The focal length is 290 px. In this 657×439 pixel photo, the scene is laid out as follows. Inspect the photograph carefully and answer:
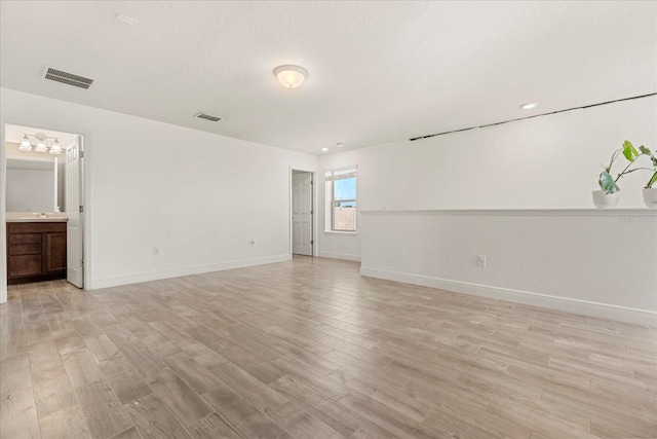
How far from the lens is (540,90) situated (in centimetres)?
346

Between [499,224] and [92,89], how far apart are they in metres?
5.12

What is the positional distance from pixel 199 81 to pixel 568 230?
4335 mm

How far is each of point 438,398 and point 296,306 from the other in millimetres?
1879

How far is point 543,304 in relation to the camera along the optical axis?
128 inches

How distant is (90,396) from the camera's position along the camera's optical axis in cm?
162

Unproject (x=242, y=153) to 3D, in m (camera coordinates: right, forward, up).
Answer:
(-1.70, 5.78, 1.30)

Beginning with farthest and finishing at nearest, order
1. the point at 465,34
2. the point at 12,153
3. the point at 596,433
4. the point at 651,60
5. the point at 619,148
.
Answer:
the point at 12,153 → the point at 619,148 → the point at 651,60 → the point at 465,34 → the point at 596,433

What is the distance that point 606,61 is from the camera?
2809 millimetres

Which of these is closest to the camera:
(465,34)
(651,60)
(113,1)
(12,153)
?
(113,1)

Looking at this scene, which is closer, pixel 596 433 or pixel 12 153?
pixel 596 433

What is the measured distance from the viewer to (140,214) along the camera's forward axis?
445 cm

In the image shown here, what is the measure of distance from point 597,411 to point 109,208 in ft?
17.6

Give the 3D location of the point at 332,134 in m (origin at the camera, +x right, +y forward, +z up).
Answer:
(0.07, 5.33, 1.55)

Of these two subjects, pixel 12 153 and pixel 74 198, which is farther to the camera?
pixel 12 153

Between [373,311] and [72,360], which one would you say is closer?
[72,360]

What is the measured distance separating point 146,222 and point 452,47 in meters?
4.62

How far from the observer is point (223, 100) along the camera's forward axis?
12.3ft

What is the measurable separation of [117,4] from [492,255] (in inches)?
171

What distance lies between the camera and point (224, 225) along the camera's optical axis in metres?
5.50

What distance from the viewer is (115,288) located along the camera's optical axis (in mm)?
4027

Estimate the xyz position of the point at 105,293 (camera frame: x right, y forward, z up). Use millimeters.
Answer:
(-2875, 3760, -952)

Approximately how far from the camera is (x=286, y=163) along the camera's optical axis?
6625 mm
